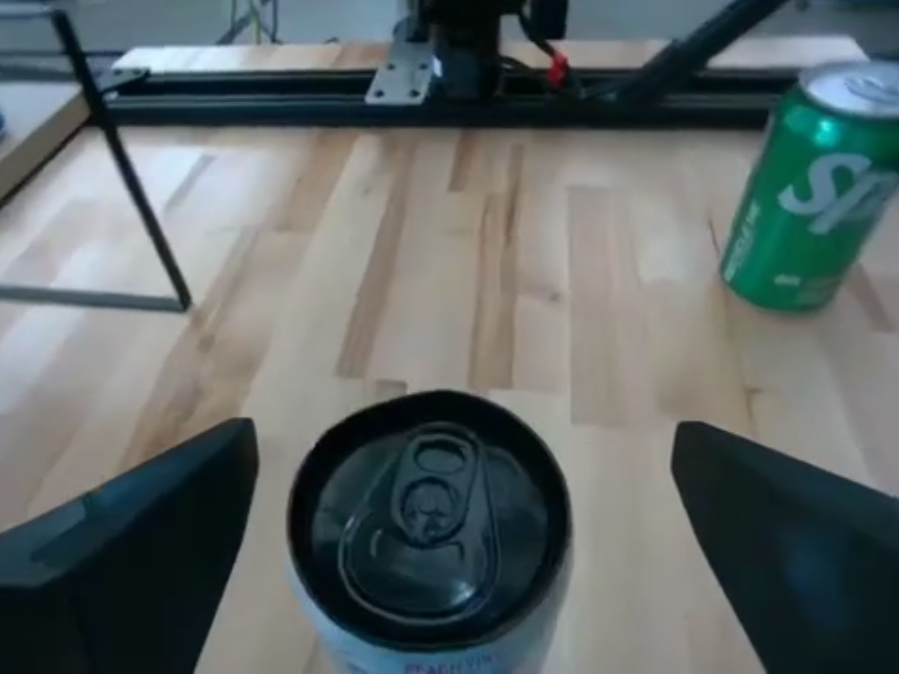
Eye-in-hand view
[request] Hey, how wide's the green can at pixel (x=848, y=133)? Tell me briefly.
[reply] The real-world width of the green can at pixel (x=848, y=133) is close to 6.3 centimeters.
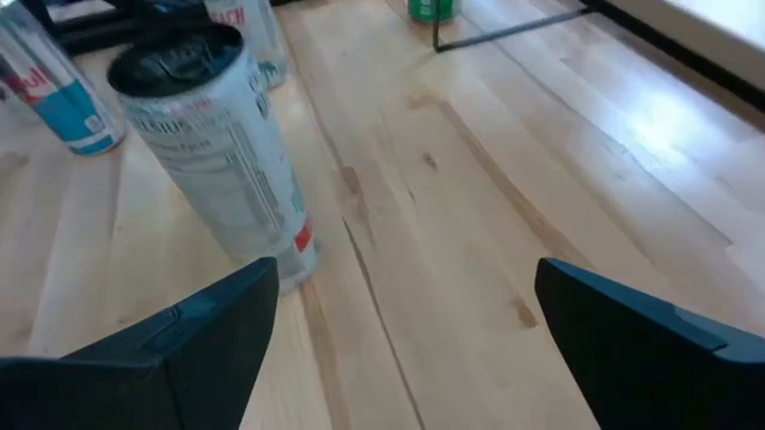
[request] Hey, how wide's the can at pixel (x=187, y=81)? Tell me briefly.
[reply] The real-world width of the can at pixel (x=187, y=81) is close to 5.2 centimeters.
